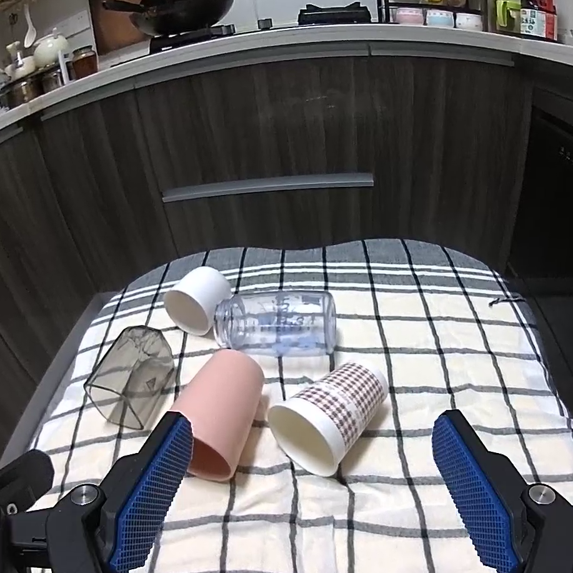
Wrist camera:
Q: To widen the gap between the pink cup at (220, 397) and the paper cup at (314, 425), which way in the picture should the pink cup at (220, 397) be slid, right or left?
[A] left
[B] right
A: [A] left
Q: Suppose this photo were printed on window glass so it reads correctly from indoors. Seen from indoors, is the pink cup at (220, 397) to the left or right of the paper cup at (314, 425)?
[A] left
[B] right
A: [A] left
